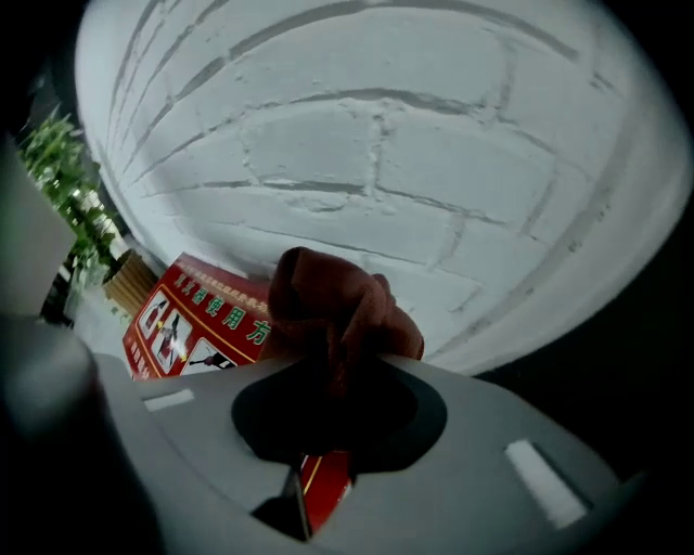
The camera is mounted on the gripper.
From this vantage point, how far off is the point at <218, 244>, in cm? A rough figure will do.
The estimated depth of the point at <218, 244> from the camera is 26 centimetres.
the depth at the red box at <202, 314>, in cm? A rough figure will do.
Judging by eye, the red box at <202, 314> is 13 centimetres from the camera.
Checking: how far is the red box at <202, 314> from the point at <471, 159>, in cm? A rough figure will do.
From the red box at <202, 314> to the point at <471, 159> it is 25 centimetres.
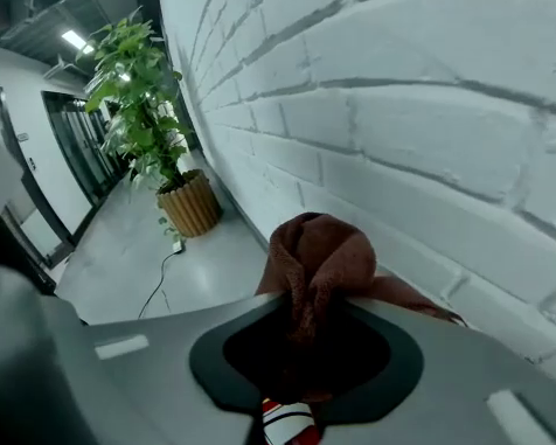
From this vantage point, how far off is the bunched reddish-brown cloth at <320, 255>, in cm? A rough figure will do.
The estimated depth of the bunched reddish-brown cloth at <320, 255> from the camera is 10 centimetres.
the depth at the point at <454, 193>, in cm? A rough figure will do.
Judging by eye, the point at <454, 193> is 7 centimetres from the camera.
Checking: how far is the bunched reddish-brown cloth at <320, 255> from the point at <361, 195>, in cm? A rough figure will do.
From the bunched reddish-brown cloth at <320, 255> to the point at <361, 195> it is 9 centimetres.
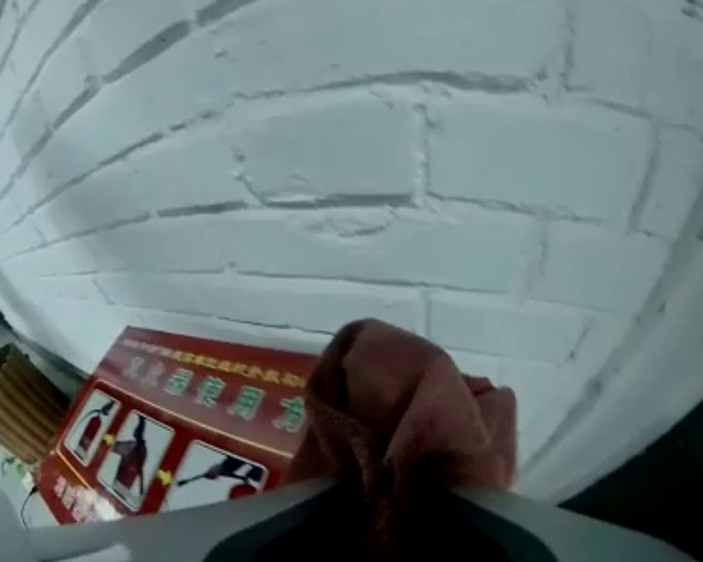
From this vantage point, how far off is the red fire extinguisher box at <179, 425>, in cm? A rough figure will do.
The estimated depth of the red fire extinguisher box at <179, 425> from the camera is 16 centimetres.
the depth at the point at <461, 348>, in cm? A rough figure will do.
Judging by eye, the point at <461, 348> is 21 centimetres from the camera.
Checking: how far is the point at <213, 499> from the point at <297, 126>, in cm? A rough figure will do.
From the point at <213, 499> to the point at <297, 126> it is 20 centimetres.
